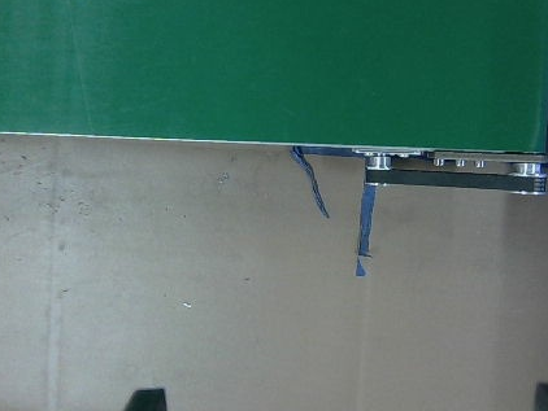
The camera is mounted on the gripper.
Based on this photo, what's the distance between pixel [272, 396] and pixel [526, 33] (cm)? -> 34.0
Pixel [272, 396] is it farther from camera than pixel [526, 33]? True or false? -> true
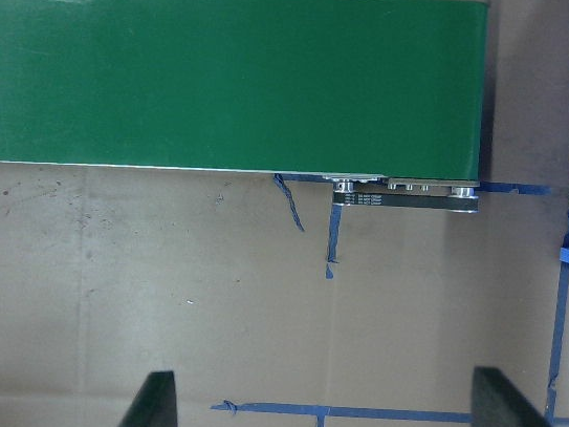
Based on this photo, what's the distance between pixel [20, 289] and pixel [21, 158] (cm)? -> 15.2
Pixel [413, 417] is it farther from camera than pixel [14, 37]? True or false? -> true
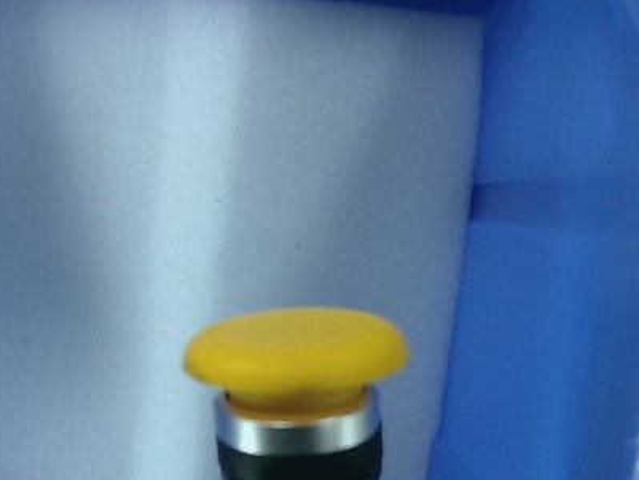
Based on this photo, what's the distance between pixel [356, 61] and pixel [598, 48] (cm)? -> 8.4
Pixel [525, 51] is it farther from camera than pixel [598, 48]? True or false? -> true
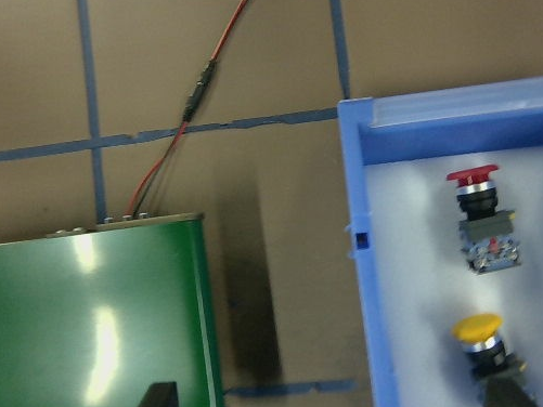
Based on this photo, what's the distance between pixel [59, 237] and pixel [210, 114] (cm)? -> 16.8
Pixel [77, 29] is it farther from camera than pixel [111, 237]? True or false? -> true
